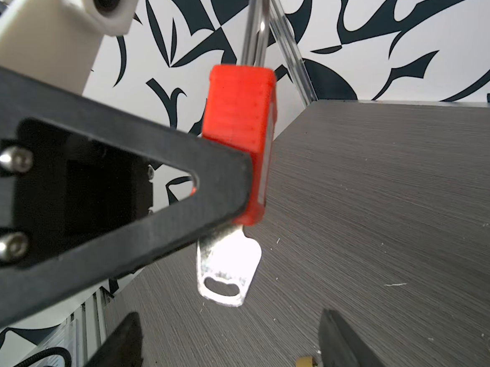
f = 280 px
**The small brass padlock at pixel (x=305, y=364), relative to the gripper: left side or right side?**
right

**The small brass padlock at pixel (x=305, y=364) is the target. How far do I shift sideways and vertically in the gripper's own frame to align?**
right: 8.5 centimetres / down: 24.5 centimetres

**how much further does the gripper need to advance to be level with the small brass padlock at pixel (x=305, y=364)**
12.6 centimetres

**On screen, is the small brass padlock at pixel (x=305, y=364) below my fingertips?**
yes

